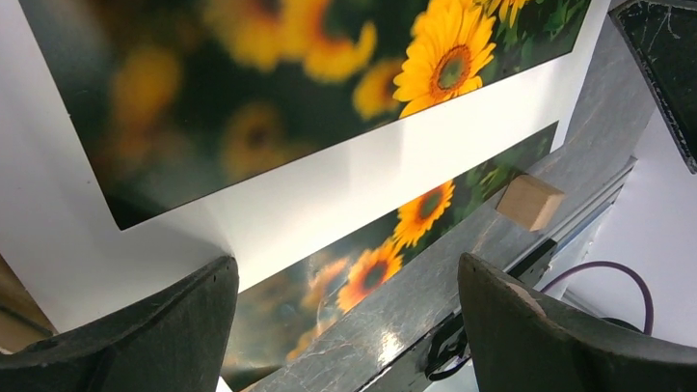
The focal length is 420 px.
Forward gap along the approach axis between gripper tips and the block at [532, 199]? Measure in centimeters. 10.8
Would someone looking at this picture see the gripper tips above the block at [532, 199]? no
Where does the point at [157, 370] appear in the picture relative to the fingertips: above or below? below
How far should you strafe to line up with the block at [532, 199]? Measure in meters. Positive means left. -0.128
